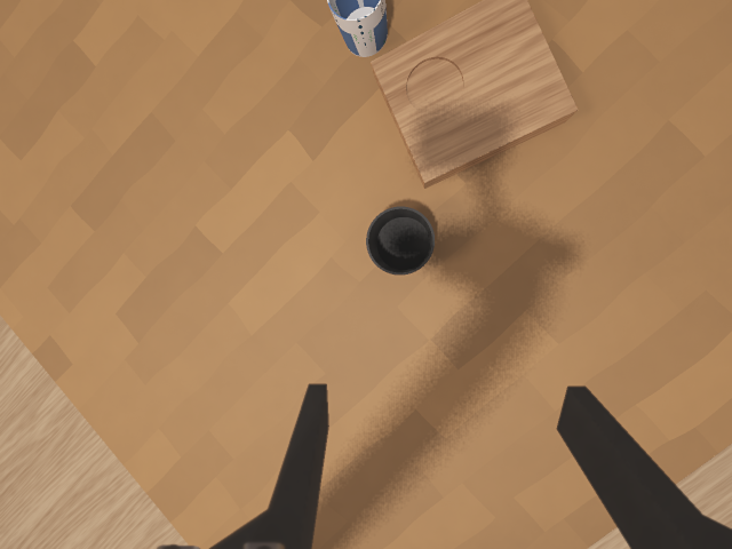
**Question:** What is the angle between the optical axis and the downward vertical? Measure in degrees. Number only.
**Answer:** 9

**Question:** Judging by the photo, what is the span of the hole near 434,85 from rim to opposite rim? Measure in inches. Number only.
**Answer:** 1.9

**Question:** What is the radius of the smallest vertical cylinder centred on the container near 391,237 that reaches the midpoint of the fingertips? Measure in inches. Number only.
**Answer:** 2.5

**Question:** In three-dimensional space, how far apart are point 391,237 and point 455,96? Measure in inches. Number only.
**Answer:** 5.2

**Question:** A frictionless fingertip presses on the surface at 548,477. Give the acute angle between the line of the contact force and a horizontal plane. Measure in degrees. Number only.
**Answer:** 90

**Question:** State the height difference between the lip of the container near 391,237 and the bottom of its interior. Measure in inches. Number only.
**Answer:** 1.9

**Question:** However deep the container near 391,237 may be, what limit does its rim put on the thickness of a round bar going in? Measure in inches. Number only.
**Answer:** 2.1

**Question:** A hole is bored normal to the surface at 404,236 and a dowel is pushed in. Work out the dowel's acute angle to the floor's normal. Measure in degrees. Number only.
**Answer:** 0

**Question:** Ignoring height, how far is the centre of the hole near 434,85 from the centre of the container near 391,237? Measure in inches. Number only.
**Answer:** 5.4

